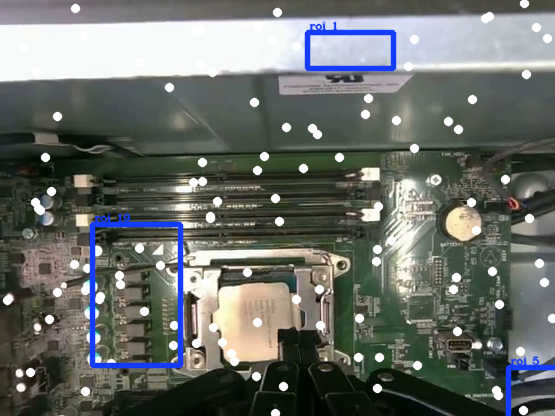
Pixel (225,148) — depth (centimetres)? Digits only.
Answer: 17.9
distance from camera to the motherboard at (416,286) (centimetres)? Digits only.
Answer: 19.7
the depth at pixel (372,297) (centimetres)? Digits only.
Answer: 19.7
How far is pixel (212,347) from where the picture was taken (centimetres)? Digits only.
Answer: 19.0
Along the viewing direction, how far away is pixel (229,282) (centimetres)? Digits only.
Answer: 19.2
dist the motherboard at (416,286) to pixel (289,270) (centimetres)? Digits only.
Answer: 7.5
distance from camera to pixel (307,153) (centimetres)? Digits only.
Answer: 19.2
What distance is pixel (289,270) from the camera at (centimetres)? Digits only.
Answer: 19.2
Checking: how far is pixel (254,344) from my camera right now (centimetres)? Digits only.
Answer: 19.0
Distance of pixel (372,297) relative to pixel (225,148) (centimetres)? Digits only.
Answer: 11.8
